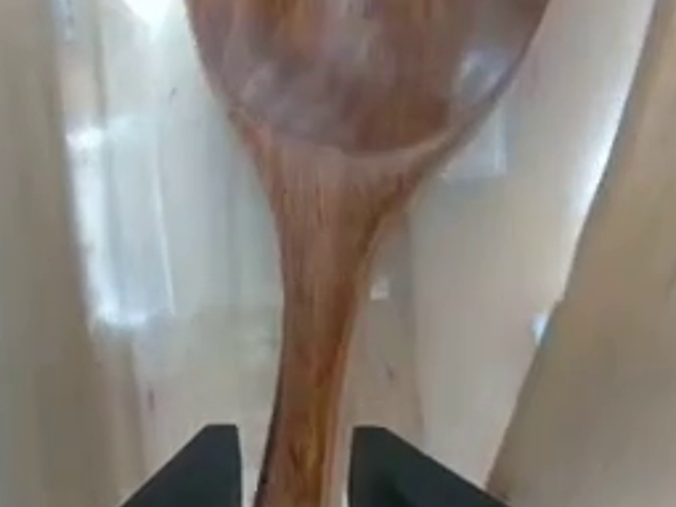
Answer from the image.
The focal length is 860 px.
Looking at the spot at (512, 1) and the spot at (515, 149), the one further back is the spot at (515, 149).
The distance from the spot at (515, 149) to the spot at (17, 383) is 0.104 m.
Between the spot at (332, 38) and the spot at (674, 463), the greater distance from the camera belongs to the spot at (674, 463).
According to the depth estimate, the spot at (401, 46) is 0.121 m from the camera.
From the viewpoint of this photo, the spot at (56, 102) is 0.163 m away.
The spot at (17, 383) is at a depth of 0.164 m.
